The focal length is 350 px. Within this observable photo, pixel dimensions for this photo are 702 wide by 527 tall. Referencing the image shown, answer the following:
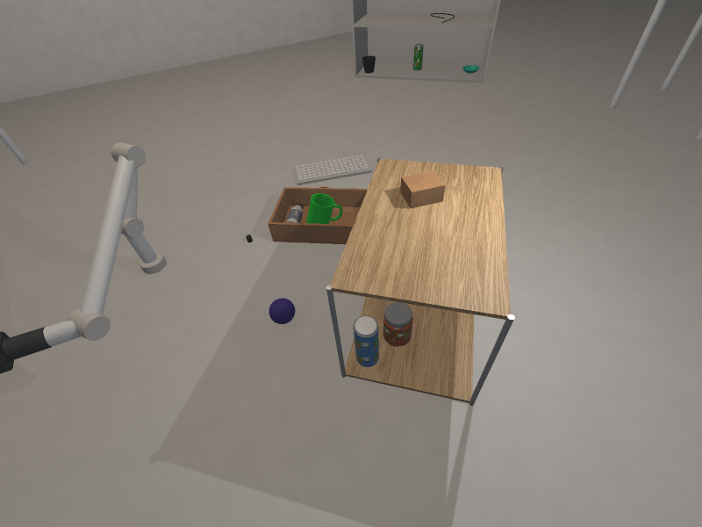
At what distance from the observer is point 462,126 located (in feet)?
5.301

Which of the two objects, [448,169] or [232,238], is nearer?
[448,169]

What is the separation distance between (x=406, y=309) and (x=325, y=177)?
2.480 feet

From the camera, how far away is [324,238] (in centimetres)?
109.5

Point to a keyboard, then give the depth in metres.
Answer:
(332, 169), 1.387 metres

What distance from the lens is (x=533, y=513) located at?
598 mm

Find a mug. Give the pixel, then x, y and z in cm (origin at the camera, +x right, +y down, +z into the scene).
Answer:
(322, 212), at (-9.0, -15.8, 108.9)

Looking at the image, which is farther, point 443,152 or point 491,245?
point 443,152

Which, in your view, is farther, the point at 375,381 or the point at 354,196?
the point at 354,196

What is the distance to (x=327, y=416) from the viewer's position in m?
0.734

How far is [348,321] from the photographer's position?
35.40 inches

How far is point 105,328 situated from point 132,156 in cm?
44.8

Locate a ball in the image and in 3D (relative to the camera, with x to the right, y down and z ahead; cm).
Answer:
(282, 311), at (-17.1, 11.9, 86.1)

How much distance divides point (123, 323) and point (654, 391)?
127.6cm

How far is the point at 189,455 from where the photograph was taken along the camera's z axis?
27.48 inches

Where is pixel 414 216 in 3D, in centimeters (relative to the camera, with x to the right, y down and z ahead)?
(12.6, -9.3, 68.4)

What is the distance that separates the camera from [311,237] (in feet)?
3.608

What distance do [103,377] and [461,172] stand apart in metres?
0.970

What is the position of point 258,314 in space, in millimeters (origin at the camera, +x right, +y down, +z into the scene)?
(-249, 136, 933)

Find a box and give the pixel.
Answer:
[422, 189]

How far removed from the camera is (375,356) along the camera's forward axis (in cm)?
76.9
